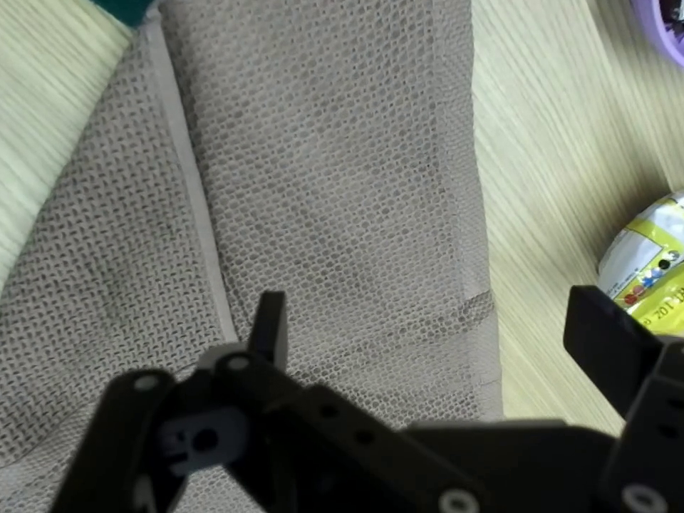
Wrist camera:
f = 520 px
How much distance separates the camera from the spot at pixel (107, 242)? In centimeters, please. 23.7 cm
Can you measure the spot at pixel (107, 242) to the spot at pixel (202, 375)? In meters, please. 0.148 m
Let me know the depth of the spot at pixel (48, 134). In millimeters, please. 226 mm
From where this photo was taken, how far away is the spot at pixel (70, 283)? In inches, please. 9.3 in
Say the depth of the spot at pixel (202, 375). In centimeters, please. 11.5 cm
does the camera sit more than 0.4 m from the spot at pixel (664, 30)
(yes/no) no
